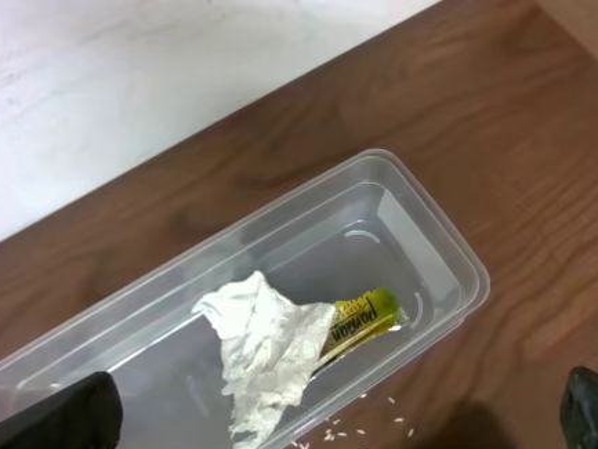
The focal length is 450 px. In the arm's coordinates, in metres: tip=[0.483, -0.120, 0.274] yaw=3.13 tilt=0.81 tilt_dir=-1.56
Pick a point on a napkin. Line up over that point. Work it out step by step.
Napkin: pixel (261, 351)
Spot straight below the gripper: (340, 423)
Error right in the image ≈ -0.059 m
Error up in the image ≈ 0.050 m
Image right, in the arm's axes = (cos(yaw), sin(yaw)) = (cos(3.13), sin(3.13)) = (-1.000, 0.012)
Image up, in the arm's axes = (-sin(yaw), cos(yaw)) = (-0.012, -1.000)
Move = error right · image right + error up · image up = -0.059 · (-1.000, 0.012) + 0.050 · (-0.012, -1.000) = (0.058, -0.051) m
Target = tip + move = (0.483, -0.120) + (0.058, -0.051) = (0.541, -0.171) m
Length of the move = √(0.058² + (-0.051)²) = 0.077 m
Lined up to begin with (within 0.02 m)? 0.077 ≥ 0.02, so no
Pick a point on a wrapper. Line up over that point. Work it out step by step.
Wrapper: pixel (363, 317)
Spot straight below the gripper: (340, 423)
Error right in the image ≈ 0.019 m
Error up in the image ≈ 0.081 m
Image right, in the arm's axes = (cos(yaw), sin(yaw)) = (cos(3.13), sin(3.13)) = (-1.000, 0.012)
Image up, in the arm's axes = (-sin(yaw), cos(yaw)) = (-0.012, -1.000)
Move = error right · image right + error up · image up = 0.019 · (-1.000, 0.012) + 0.081 · (-0.012, -1.000) = (-0.020, -0.081) m
Target = tip + move = (0.483, -0.120) + (-0.020, -0.081) = (0.463, -0.201) m
Length of the move = √((-0.020)² + (-0.081)²) = 0.083 m
Lined up to begin with (within 0.02 m)? 0.083 ≥ 0.02, so no
